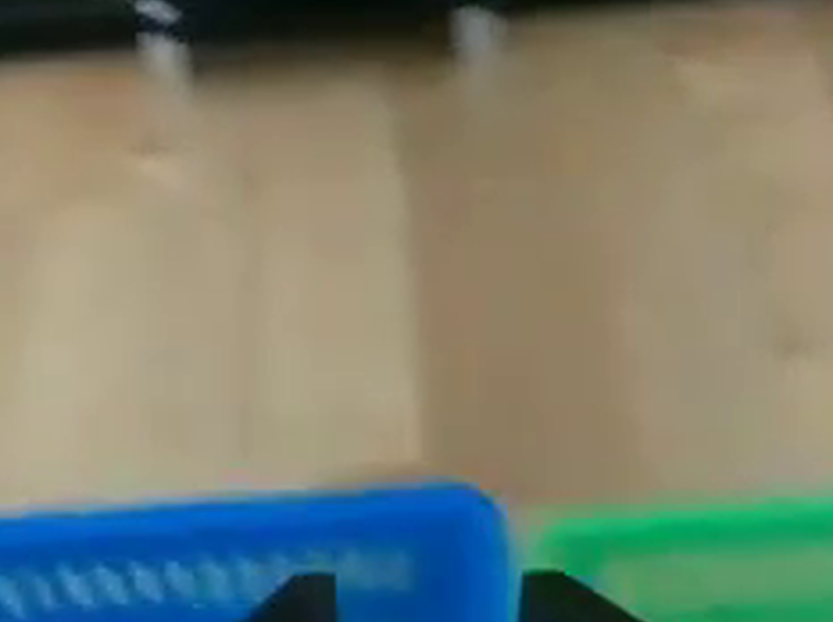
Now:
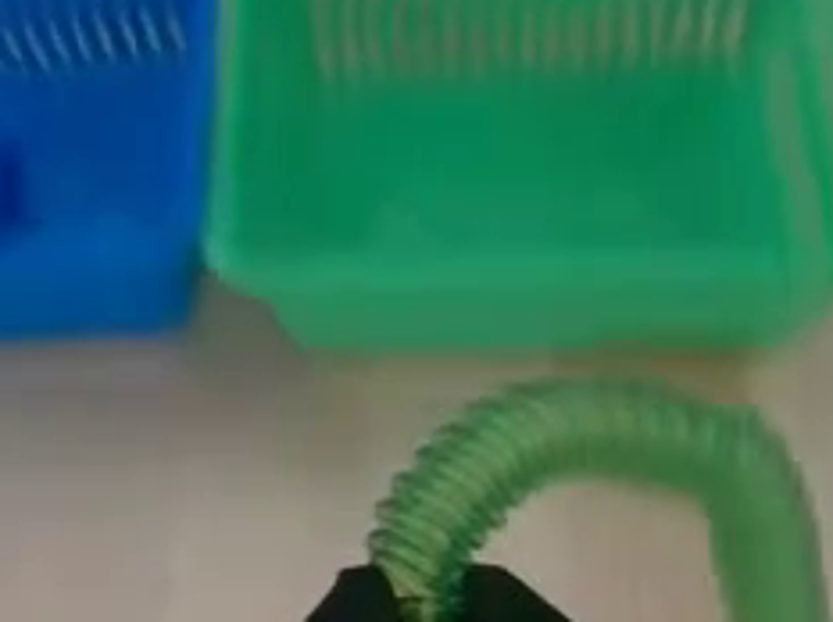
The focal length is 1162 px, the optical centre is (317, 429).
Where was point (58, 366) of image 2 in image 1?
out of view
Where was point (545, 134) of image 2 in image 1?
out of view
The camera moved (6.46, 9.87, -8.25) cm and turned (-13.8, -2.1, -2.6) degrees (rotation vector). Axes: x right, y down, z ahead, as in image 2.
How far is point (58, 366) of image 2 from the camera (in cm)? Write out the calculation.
Same point in image 1: out of view, so can't triangulate
Depth by eye ≈ 30.6 cm
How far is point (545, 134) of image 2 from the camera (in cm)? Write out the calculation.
Same point in image 1: out of view, so can't triangulate
Depth by eye ≈ 31.8 cm
